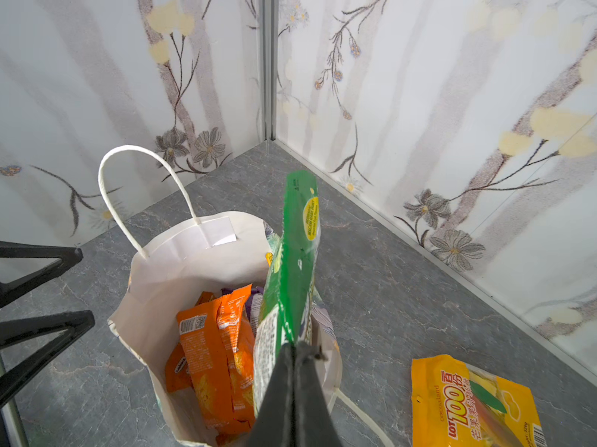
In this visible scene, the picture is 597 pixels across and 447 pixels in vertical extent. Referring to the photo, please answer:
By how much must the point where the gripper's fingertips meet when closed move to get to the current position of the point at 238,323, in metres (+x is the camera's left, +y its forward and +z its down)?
(0.064, 0.189, 0.057)

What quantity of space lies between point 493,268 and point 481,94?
0.34 meters

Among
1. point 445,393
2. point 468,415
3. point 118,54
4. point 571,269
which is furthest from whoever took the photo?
point 571,269

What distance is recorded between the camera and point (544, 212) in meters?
0.44

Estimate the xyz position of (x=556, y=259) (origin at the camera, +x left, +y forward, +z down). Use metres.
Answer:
(-0.455, 0.460, 0.059)

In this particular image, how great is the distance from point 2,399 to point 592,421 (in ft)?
2.53

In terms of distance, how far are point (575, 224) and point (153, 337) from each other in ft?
2.11

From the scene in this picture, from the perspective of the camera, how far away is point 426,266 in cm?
58.4

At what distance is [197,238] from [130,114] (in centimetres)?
37.0

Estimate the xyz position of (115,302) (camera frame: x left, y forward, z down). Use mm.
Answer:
(347, 476, 139)

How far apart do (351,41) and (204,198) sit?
1.520 feet

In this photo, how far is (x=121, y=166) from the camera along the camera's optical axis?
21.35 inches

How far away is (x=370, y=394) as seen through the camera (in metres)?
0.43

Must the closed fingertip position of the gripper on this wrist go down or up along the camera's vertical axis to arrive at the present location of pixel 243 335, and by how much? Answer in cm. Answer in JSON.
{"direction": "down", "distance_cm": 6.9}

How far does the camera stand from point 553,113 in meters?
0.37

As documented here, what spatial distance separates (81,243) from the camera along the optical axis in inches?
22.68

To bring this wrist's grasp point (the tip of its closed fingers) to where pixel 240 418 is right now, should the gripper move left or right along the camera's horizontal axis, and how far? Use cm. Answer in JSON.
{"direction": "left", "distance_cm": 6.3}

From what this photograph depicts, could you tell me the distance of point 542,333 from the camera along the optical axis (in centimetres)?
54.2

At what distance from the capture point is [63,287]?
1.580 ft

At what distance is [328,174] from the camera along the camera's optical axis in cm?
73.4

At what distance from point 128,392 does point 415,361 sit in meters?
0.48

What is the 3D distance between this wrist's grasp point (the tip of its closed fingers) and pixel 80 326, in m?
0.19

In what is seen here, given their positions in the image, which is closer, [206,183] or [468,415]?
[468,415]

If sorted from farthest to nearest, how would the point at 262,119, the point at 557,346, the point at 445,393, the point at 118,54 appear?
the point at 262,119 > the point at 557,346 > the point at 118,54 > the point at 445,393

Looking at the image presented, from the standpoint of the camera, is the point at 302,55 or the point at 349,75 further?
the point at 302,55

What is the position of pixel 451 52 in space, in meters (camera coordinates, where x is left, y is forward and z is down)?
(-0.245, 0.404, -0.259)

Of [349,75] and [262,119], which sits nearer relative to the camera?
[349,75]
